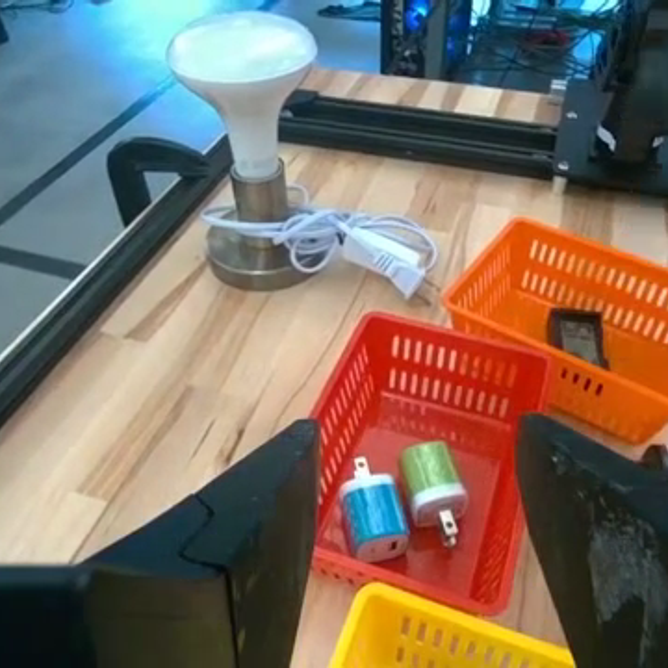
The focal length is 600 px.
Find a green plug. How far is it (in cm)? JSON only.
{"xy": [431, 481], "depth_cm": 30.8}
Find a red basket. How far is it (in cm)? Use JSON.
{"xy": [412, 398], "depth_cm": 38.0}
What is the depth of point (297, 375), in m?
0.40
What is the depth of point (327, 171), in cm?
57.9
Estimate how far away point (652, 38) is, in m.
0.43
